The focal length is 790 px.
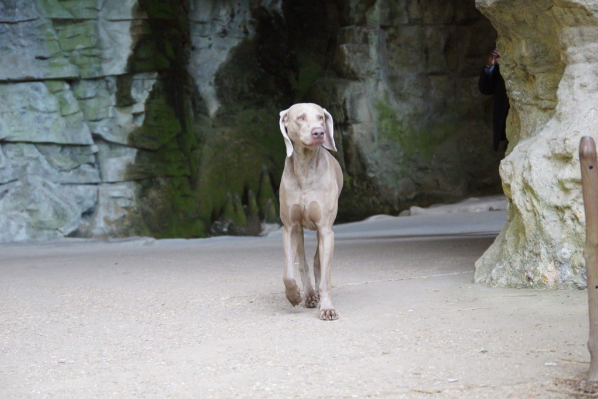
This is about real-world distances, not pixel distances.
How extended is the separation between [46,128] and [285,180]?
8.16 metres

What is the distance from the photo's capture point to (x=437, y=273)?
6578mm

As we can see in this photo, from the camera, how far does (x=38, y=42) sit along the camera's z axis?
39.7 feet

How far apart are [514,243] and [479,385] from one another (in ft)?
8.92

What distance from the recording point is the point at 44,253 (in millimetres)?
10016

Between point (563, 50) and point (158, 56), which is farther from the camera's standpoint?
point (158, 56)

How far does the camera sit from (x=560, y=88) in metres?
5.69

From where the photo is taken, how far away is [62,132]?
12.4 metres

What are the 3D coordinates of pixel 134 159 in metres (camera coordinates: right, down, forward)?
(-2.71, -0.65, 13.00)

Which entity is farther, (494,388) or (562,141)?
(562,141)

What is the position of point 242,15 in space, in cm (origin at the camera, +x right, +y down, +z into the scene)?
(-106, -344, 1473)

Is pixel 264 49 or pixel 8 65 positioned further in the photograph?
pixel 264 49

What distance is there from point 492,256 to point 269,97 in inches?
375

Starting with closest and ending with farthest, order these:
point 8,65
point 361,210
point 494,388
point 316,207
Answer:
point 494,388
point 316,207
point 8,65
point 361,210

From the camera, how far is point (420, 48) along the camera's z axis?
555 inches

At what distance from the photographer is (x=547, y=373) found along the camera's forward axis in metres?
3.34

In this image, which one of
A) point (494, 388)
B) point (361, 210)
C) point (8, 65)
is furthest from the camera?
point (361, 210)

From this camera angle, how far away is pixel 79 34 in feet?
40.6

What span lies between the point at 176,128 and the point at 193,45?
75.8 inches

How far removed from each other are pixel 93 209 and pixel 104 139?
1.15 metres

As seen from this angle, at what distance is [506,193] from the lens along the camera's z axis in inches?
233

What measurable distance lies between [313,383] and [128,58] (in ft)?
33.3

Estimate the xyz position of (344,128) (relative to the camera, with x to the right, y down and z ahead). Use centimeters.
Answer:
(81, -127, 1419)
